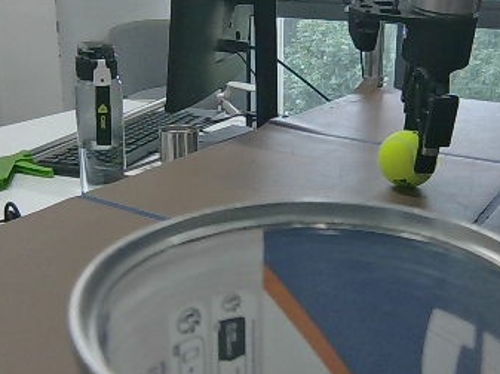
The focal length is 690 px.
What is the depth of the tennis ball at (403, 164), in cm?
78.9
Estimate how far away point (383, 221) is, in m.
0.229
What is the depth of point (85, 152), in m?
1.020
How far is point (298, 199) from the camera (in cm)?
76.7
